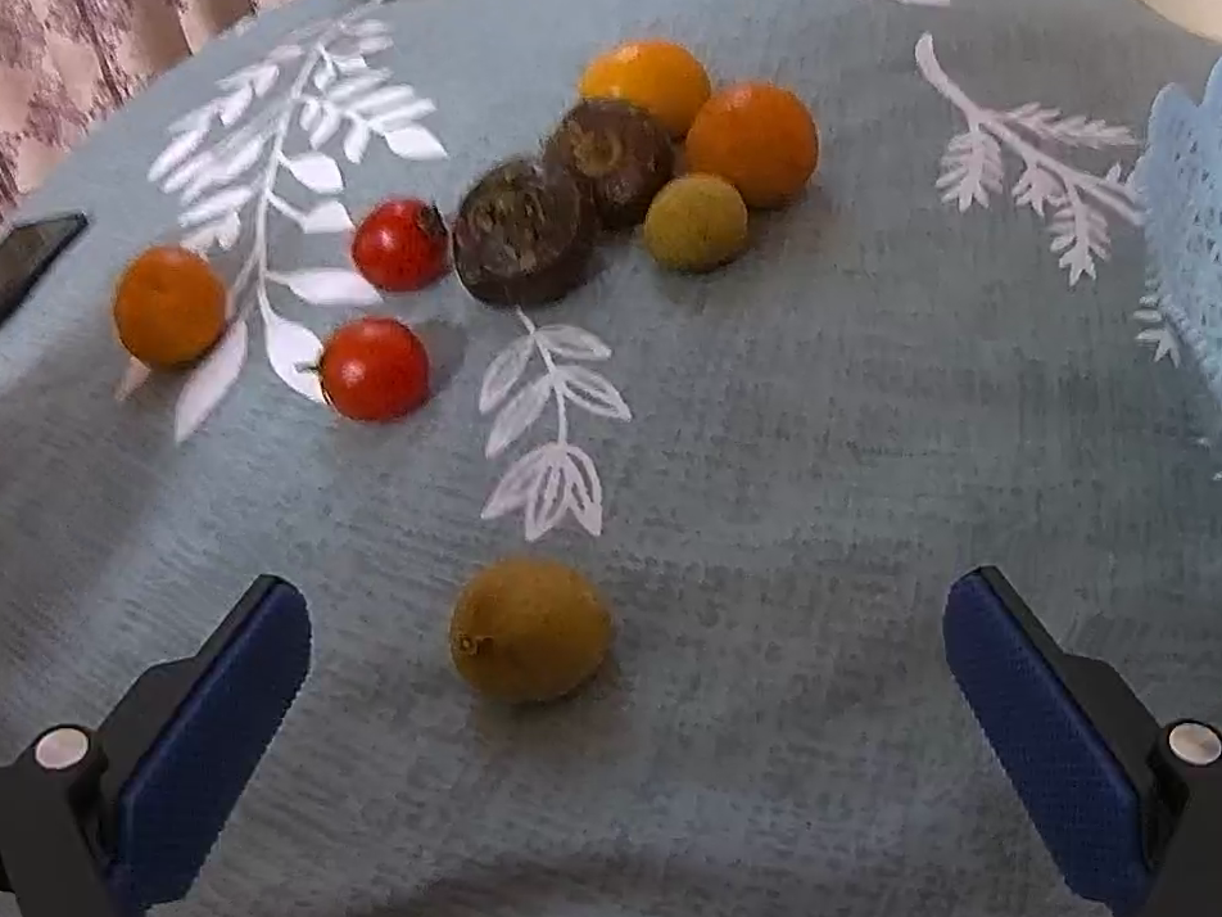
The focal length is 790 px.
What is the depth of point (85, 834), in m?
0.049
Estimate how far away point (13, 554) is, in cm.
18.1
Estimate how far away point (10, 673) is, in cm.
15.1
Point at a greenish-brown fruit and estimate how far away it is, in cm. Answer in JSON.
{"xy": [526, 632], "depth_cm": 12.7}
